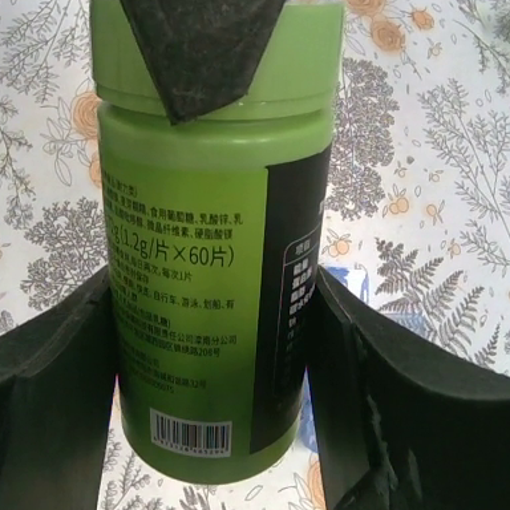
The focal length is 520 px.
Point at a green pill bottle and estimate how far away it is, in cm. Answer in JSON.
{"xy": [214, 197], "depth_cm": 9.4}
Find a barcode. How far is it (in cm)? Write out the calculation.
Position in the image: (182, 436)
Endpoints: (151, 429), (229, 442)
Size in pixels = √((229 - 151)² + (442 - 429)²) = 79 px
True size ≈ 1.8 cm
Distance from the camera = focal length · true size / size in pixels = 520 · 1.8 / 79 = 11.8 cm
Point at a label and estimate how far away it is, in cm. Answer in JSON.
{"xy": [214, 250], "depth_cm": 9.8}
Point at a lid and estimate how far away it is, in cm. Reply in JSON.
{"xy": [296, 73], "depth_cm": 8.9}
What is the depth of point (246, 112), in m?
0.089
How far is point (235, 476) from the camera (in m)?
0.123
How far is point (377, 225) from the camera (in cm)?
38.0
